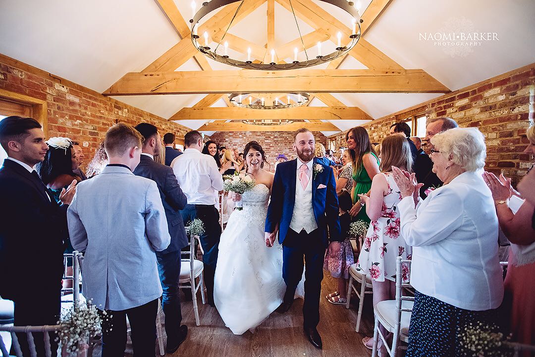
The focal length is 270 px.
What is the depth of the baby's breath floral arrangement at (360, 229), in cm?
257.6
